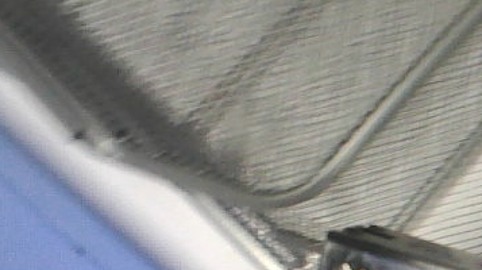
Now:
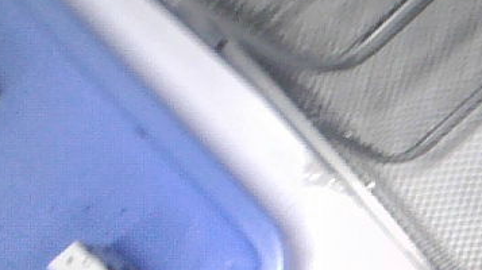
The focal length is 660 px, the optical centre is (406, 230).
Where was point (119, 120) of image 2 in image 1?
[49, 244]
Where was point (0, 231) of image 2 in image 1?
out of view
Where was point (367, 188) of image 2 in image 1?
out of view
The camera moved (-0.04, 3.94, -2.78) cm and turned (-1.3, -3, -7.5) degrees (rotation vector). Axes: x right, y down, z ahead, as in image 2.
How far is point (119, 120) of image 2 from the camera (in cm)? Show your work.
Match in image 1: (49, 244)
Lens distortion: small
With the camera's turn undone = (49, 244) rotated by (1.3, 3, 7.5) degrees = (94, 186)
Parallax in y = 186 - 120 = 66 px
Pixels from centre = 186 - 230 = -44 px
Depth = (focal length * move down - pixels from centre * move ahead) / parallax = (660 * 3.94 - (-44) * (-2.78)) / 66 = (2600.4 - 122.32) / 66 = 2478.08 / 66 = 37.5 cm
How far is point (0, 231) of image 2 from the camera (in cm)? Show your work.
Match in image 1: out of view, so can't triangulate
Estimated depth: about 38.7 cm
